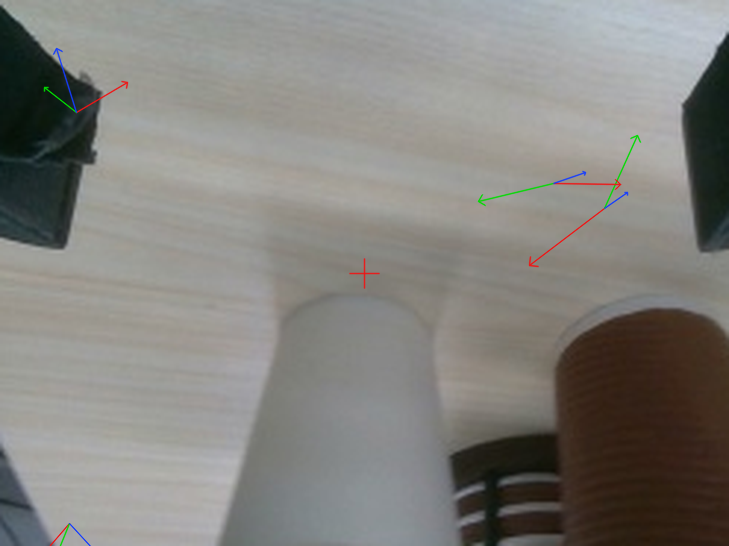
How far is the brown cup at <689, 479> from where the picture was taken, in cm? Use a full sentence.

From the lens, the brown cup at <689, 479> is about 16.0 centimetres away.

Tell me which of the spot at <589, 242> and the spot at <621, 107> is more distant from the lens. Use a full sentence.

Out of the spot at <589, 242> and the spot at <621, 107>, the one further from the camera is the spot at <589, 242>.

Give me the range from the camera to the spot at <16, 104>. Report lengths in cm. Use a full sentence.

Seen from the camera, the spot at <16, 104> lies at a depth of 8.4 centimetres.

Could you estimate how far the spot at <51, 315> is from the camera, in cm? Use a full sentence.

The camera is separated from the spot at <51, 315> by 22.2 centimetres.

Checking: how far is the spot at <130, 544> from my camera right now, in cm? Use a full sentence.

The spot at <130, 544> appears at a camera distance of 36.9 centimetres.

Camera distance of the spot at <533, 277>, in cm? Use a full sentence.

Seen from the camera, the spot at <533, 277> lies at a depth of 20.1 centimetres.

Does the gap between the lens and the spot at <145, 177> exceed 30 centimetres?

Nope.

